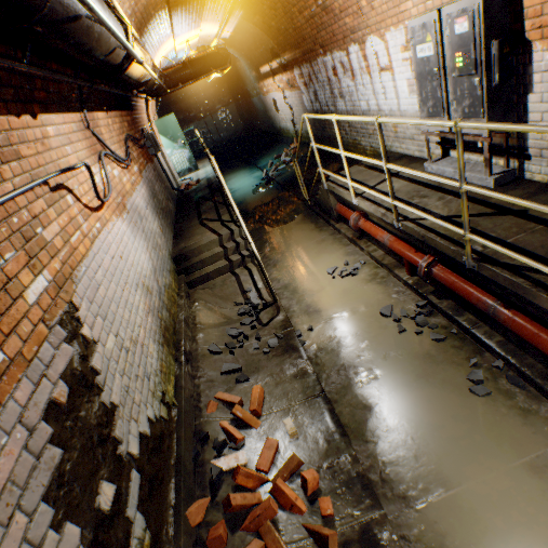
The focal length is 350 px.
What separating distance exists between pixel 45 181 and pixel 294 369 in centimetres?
309

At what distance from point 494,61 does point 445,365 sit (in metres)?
3.08

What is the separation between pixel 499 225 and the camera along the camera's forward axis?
3.60 metres

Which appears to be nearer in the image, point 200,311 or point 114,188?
point 114,188

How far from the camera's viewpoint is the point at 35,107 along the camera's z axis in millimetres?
2803

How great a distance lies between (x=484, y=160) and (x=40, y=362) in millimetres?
4814

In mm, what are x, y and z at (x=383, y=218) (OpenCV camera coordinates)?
(1481, -739, 4838)

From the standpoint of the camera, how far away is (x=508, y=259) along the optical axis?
3.12m

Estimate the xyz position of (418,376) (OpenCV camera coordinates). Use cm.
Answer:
(149, 107, 359)

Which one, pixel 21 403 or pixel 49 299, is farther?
pixel 49 299

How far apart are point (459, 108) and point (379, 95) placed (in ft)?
8.07

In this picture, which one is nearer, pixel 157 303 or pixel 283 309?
pixel 157 303

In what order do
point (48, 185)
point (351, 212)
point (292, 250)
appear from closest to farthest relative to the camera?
point (48, 185), point (351, 212), point (292, 250)

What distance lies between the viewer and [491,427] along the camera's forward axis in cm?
294

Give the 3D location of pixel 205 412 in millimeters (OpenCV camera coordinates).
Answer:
(-718, 1458, 3536)

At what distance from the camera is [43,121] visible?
2.94 metres

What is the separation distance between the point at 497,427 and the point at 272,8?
347 inches

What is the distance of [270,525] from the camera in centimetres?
251

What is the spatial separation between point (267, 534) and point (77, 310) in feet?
7.08

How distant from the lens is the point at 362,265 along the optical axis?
225 inches

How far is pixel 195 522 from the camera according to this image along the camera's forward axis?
2515 mm

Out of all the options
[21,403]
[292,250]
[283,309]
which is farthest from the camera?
[292,250]

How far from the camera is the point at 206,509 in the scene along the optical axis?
8.65 feet
